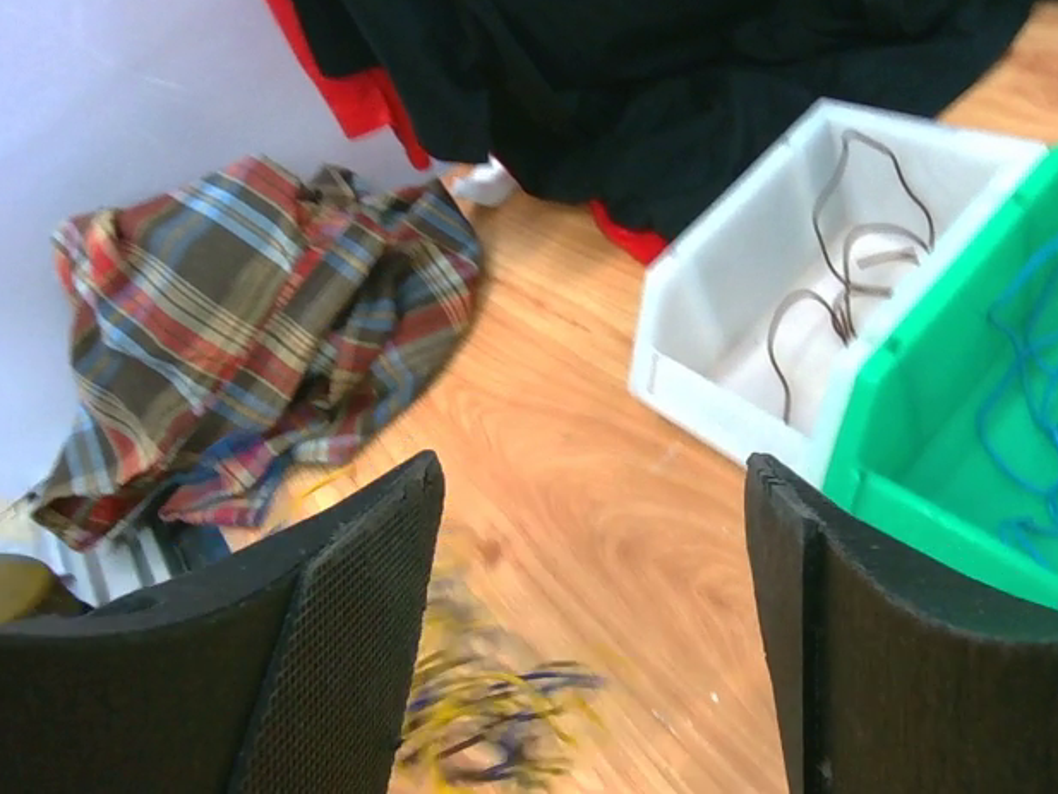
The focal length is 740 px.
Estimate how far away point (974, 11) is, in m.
0.49
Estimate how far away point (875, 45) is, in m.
0.50
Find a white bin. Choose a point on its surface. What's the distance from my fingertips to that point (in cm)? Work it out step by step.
Where the fingertips would meet: at (594, 475), depth ≈ 14.9 cm
White bin: at (745, 258), depth ≈ 38.5 cm
Ahead = object depth - fingertip depth = 38.5 - 14.9 = 23.6 cm
Right of the fingertips ≈ 6.9 cm
Down from the fingertips ≈ -8.2 cm
Total distance = √(ahead² + right² + down²) = √(23.6² + 6.9² + (-8.2)²) = 25.9 cm
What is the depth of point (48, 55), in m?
0.48
